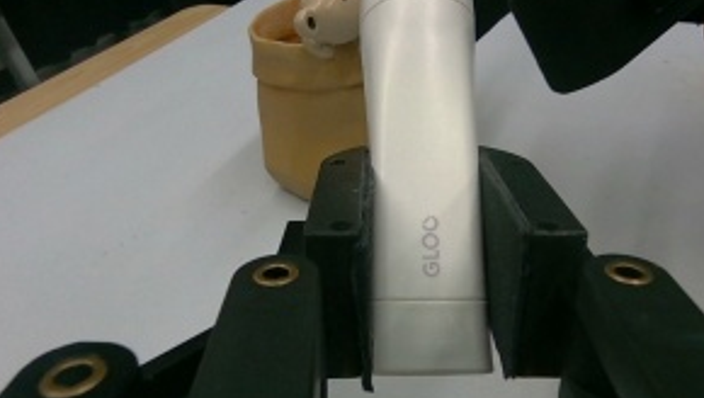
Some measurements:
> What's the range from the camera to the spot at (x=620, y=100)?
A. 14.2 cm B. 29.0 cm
B.
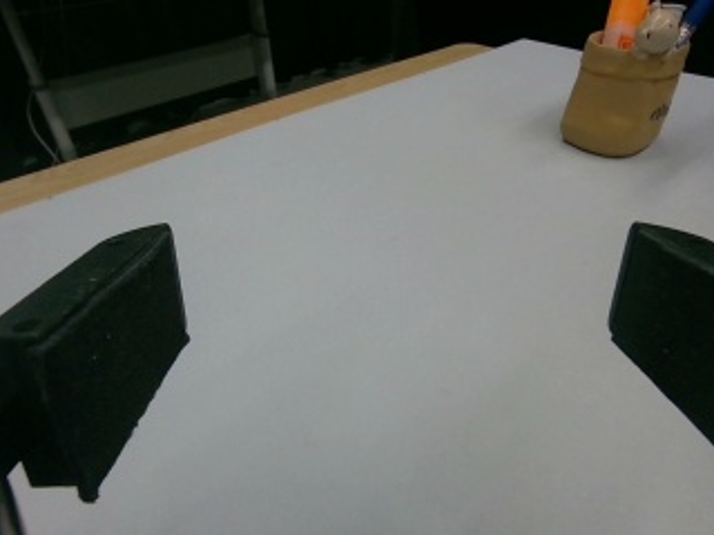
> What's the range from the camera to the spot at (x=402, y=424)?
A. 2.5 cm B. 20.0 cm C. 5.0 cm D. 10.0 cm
B.
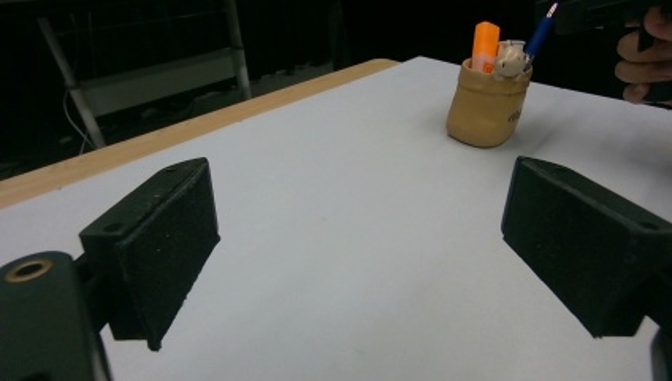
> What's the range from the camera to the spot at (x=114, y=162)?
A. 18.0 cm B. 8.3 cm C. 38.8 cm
C.
